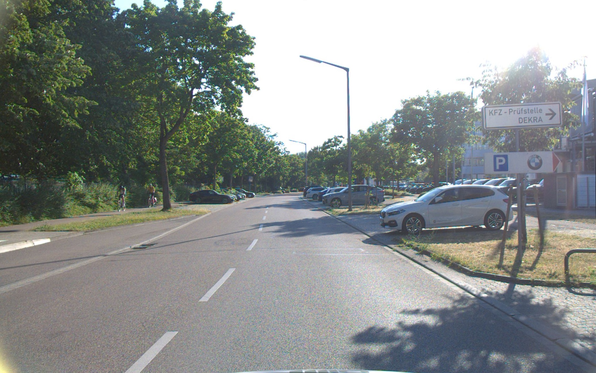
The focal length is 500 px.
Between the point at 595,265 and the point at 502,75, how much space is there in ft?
14.7

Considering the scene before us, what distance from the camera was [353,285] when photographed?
321 inches

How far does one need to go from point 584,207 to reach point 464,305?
69.0 feet

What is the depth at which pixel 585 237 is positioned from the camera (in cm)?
1290

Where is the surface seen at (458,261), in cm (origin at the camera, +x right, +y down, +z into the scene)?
(308, 147, 991)

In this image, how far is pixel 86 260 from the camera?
12.2 m

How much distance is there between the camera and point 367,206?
32362 mm

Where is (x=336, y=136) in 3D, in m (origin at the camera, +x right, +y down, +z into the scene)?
(3.65, -4.82, 53.65)

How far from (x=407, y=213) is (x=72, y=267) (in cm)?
983

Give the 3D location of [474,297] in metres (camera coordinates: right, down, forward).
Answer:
(2.46, 1.57, 7.21)

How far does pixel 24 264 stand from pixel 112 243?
14.7 feet

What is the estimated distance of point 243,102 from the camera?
115ft

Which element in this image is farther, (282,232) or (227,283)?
(282,232)

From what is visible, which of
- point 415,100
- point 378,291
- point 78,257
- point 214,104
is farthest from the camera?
point 415,100

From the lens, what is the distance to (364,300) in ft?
22.9

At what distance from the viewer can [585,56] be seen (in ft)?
39.8

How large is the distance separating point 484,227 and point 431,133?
17.8 metres

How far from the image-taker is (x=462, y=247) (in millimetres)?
12019

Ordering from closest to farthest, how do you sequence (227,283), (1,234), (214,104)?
(227,283)
(1,234)
(214,104)

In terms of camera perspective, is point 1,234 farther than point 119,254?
Yes

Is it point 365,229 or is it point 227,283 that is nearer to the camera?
point 227,283

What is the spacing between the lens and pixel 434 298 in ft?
23.2

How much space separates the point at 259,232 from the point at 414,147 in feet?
73.3
